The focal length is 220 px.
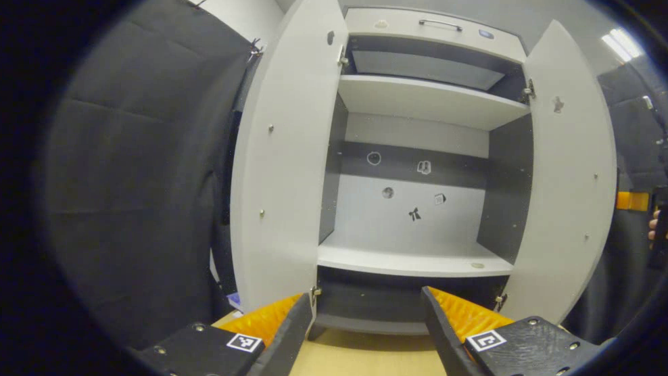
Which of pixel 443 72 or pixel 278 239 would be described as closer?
pixel 278 239

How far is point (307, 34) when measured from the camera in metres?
0.238

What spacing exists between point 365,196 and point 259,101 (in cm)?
56.2

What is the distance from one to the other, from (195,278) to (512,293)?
47.94 inches

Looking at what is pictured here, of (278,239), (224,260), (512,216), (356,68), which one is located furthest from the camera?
(224,260)

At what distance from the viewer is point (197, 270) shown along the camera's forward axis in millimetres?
826

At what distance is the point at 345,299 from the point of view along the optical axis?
592 millimetres

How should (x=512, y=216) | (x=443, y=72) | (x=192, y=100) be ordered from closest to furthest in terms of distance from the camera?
(x=512, y=216)
(x=443, y=72)
(x=192, y=100)

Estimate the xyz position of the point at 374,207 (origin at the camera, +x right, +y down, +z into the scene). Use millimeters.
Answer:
(133, 73, 706)

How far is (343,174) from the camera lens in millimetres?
721

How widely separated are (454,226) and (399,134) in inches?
16.01

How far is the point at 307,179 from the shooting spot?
354mm

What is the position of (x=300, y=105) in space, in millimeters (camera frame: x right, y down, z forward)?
(-50, -132, 284)

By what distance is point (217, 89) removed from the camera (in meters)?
0.907

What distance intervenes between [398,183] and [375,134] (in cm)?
20.1

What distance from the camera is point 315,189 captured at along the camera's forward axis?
1.301 ft

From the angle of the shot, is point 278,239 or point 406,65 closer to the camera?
point 278,239

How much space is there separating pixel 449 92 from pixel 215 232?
1150 mm

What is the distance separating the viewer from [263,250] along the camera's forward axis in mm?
241

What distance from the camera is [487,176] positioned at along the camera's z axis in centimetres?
59.9

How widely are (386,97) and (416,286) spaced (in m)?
0.714

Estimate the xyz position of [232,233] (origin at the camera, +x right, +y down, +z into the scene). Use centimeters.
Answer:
(-10.6, 5.3, 20.3)
